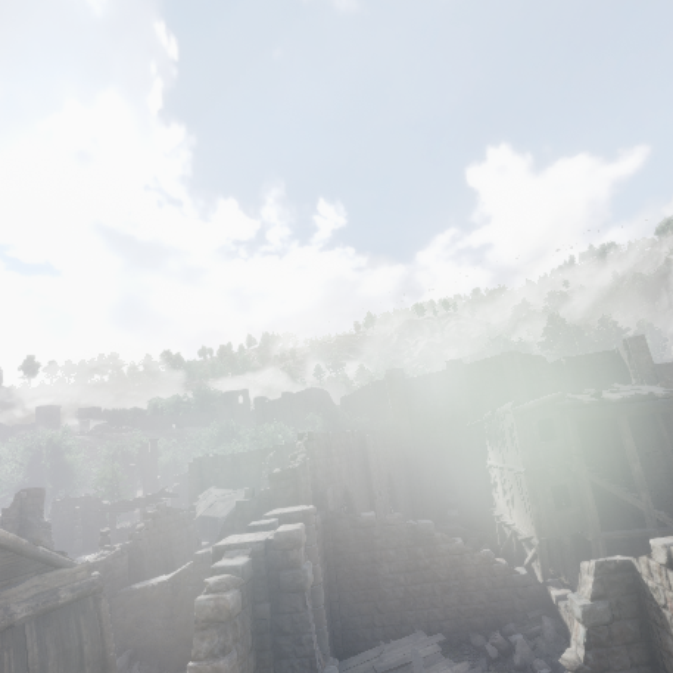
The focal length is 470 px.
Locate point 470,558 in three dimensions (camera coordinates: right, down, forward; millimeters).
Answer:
(5611, 9303, 19206)

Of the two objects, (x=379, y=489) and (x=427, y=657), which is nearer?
(x=427, y=657)

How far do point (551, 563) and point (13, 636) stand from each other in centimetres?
2441

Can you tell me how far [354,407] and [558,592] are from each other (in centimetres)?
5506

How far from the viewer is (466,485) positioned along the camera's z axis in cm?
3527

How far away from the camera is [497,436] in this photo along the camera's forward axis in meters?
26.4

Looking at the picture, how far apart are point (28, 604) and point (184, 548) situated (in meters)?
16.7

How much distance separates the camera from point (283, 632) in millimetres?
11212

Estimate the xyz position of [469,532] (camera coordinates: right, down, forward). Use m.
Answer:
(9.38, 13.86, 32.45)

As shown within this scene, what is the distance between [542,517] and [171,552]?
19.0m

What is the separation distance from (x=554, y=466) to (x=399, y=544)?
7.50 metres

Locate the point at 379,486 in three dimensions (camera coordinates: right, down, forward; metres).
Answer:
(2.68, 9.21, 28.36)

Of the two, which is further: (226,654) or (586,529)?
(586,529)

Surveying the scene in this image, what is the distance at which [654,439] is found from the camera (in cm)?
2147

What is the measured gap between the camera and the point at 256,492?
41586 millimetres

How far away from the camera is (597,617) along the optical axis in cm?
1023

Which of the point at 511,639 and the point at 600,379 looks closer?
the point at 511,639

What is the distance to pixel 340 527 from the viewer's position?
20.3 m

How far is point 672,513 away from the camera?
2061 cm

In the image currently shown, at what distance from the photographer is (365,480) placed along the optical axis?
27.5 m

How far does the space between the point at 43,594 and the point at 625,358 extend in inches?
1697

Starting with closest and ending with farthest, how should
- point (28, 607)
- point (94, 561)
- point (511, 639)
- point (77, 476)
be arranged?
point (28, 607) < point (511, 639) < point (94, 561) < point (77, 476)

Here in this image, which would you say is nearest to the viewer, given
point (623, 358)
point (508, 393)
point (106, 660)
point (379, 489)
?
point (106, 660)
